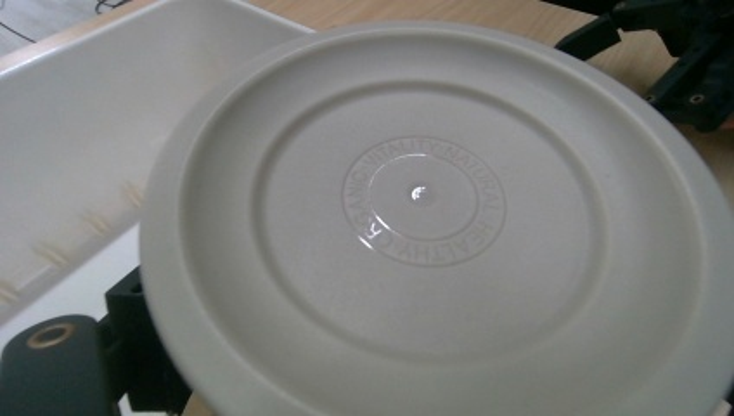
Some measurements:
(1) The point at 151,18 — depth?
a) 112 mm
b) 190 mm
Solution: b
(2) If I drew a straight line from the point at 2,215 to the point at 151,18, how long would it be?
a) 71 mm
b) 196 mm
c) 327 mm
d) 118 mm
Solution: d
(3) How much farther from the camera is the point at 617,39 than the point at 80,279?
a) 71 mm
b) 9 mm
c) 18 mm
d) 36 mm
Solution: a
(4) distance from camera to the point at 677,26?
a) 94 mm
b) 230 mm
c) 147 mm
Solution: b
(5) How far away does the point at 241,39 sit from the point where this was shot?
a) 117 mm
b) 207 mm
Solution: b
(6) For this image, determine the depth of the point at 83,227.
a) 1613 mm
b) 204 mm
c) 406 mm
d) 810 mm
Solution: b
